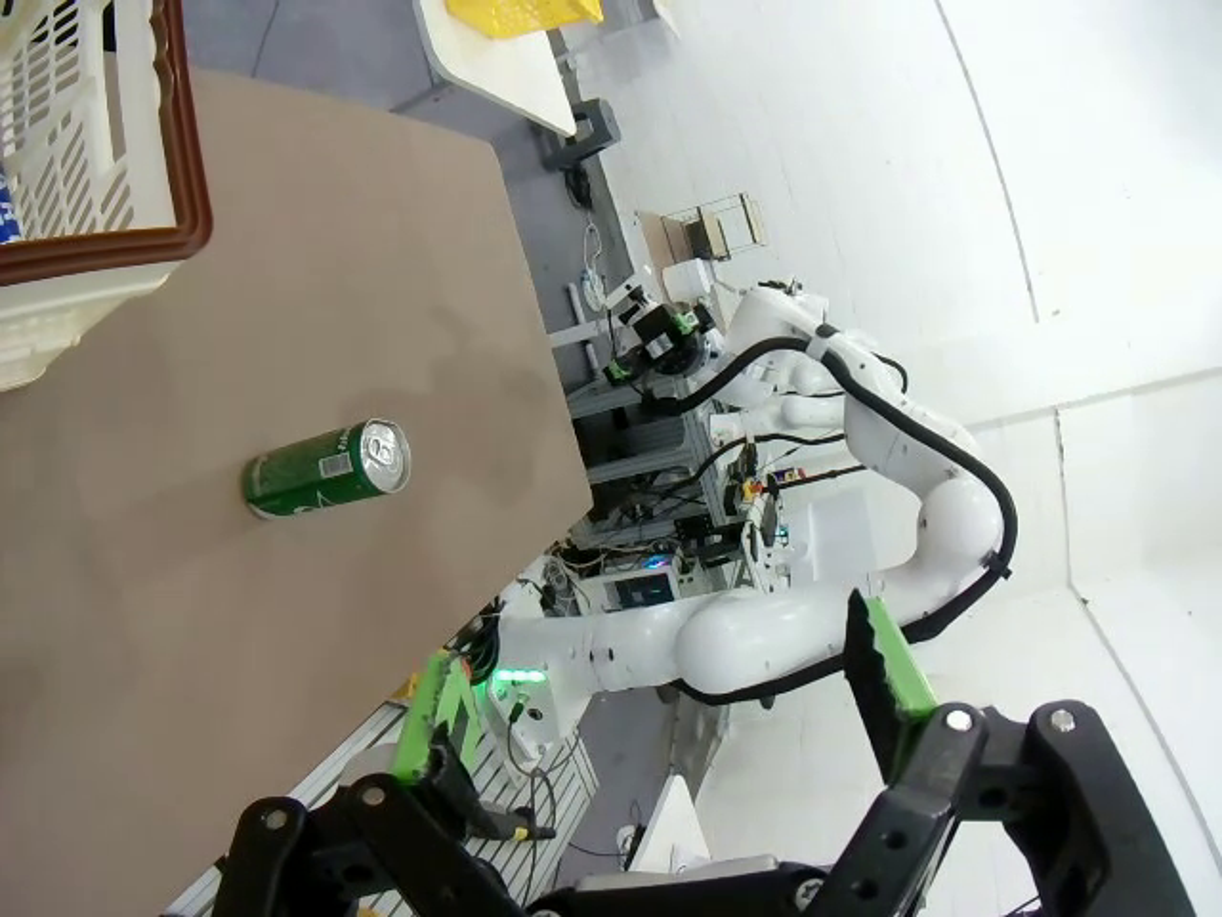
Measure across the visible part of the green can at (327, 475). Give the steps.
Real size ≈ 4.7 cm
Endpoints: (317, 438), (335, 503)
Size in pixels = √((335 - 317)² + (503 - 438)²) = 67 px
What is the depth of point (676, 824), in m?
1.200
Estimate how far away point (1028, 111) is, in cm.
326.2
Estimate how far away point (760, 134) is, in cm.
389.0
